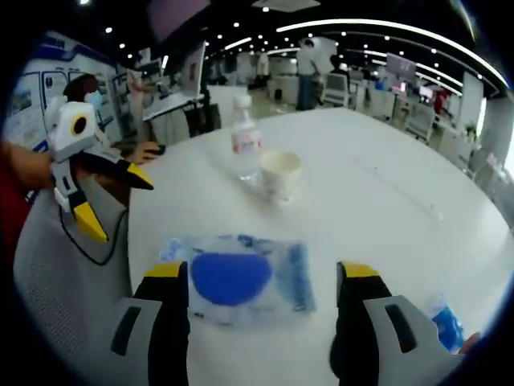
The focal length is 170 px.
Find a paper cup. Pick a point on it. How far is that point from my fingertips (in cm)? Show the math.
Where the fingertips would meet: at (274, 259), depth ≈ 12.8 cm
Paper cup: at (281, 166), depth ≈ 28.3 cm
Ahead = object depth − fingertip depth = 28.3 − 12.8 = 15.5 cm
Right of the fingertips ≈ 2.5 cm
Down from the fingertips ≈ -9.4 cm
Distance = √(ahead² + right² + down²) = √(15.5² + 2.5² + (-9.4)²) = 18.3 cm
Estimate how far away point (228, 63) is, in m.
3.97
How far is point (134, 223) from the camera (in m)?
0.28
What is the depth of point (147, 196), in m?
0.35
